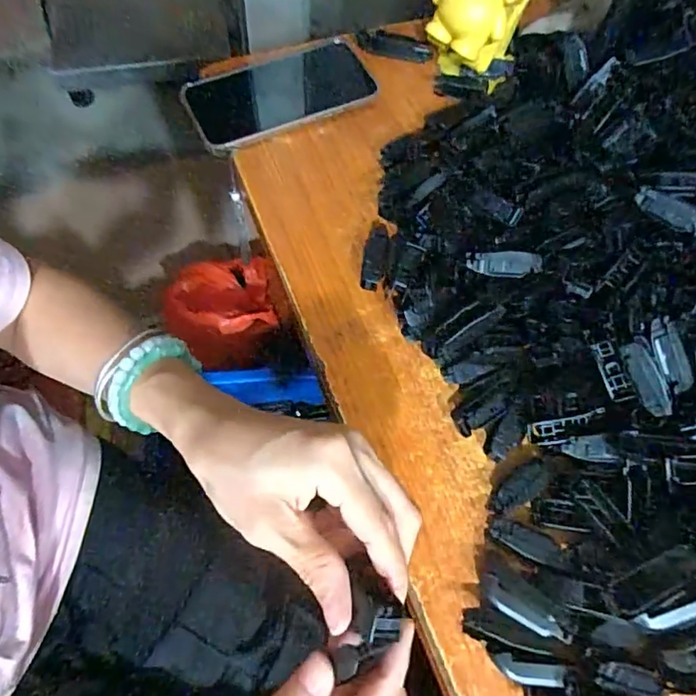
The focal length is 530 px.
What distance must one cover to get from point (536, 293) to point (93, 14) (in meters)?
1.54

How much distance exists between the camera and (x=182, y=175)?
121.0 centimetres

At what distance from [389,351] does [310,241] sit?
110 mm

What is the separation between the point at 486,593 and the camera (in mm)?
324

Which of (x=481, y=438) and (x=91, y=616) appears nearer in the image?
(x=481, y=438)

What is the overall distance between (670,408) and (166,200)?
1173mm

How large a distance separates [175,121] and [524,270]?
1.05 metres

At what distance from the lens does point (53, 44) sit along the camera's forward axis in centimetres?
134.0

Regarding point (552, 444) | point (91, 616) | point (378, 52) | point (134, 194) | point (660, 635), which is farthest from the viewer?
point (134, 194)

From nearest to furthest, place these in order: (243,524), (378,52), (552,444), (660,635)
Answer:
(243,524) → (660,635) → (552,444) → (378,52)

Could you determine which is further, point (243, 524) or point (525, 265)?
point (525, 265)

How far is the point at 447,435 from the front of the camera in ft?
1.21

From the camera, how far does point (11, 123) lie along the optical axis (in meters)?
1.27

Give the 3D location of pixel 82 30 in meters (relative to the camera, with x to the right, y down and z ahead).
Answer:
(-0.714, -0.857, 1.347)

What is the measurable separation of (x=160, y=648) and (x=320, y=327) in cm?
28.6

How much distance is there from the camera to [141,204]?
1257 mm

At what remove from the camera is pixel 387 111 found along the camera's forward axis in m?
0.47

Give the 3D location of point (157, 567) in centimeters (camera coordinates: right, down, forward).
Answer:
(-16.5, 18.7, 47.8)

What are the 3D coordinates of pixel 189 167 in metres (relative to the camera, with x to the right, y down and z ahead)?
(-0.368, -0.425, 1.201)

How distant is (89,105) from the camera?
1.20m

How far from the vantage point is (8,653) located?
347 millimetres

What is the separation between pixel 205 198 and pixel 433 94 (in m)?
0.85
